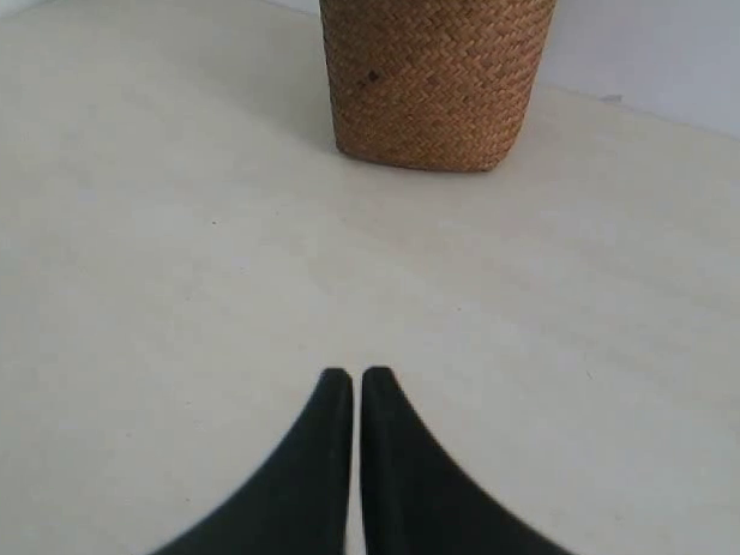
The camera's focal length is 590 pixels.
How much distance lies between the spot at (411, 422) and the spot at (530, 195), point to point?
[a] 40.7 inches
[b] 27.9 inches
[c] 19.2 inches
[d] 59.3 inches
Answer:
c
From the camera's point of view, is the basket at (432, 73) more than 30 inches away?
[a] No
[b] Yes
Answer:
a
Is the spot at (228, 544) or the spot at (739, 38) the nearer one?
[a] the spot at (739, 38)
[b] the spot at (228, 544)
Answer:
b
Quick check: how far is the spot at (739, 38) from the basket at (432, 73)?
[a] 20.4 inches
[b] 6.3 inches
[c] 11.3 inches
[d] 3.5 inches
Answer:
c
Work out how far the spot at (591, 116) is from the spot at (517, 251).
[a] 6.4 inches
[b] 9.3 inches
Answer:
b
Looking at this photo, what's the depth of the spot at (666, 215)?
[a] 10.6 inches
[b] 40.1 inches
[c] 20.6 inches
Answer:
c
